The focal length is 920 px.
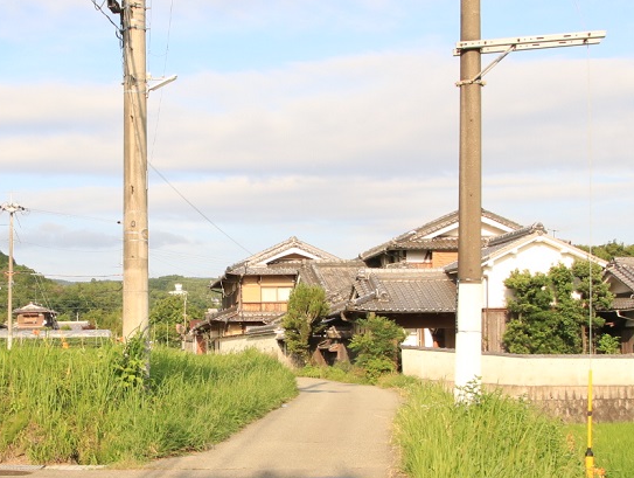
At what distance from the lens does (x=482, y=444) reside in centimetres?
894

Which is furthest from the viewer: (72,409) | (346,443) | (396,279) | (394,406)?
(396,279)

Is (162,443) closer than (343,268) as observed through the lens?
Yes

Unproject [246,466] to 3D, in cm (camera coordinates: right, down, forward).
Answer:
(-80, 259, 1047)

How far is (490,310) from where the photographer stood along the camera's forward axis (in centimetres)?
3462

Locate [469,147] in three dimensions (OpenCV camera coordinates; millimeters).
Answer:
(1788, -1079, 11327)

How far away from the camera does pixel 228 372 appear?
19345 mm

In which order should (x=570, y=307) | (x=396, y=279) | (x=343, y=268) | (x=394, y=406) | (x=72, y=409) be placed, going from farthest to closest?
(x=343, y=268), (x=396, y=279), (x=570, y=307), (x=394, y=406), (x=72, y=409)

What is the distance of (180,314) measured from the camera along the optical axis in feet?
235

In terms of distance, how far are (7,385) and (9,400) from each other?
0.23 metres

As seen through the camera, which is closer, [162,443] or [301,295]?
[162,443]

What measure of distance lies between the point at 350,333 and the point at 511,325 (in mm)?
9992

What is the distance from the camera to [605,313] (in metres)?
31.1

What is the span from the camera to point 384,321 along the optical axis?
35.4 metres

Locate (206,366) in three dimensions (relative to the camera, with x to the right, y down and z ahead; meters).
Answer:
(-2.20, 2.53, 18.18)

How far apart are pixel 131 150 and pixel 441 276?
29.8 metres

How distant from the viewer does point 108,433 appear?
1057 centimetres

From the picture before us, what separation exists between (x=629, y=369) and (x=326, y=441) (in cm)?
1229

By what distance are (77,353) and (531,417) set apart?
556 cm

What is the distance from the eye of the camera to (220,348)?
5235 centimetres

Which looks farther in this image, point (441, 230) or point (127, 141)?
point (441, 230)

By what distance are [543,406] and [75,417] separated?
13701mm

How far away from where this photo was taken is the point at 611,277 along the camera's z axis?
3105cm
